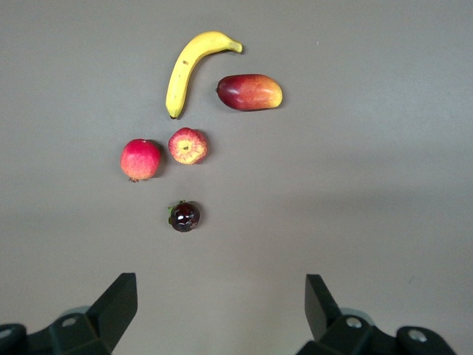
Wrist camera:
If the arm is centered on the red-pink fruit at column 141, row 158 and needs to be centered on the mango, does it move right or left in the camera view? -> right
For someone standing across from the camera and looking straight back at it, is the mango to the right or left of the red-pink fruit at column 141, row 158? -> left
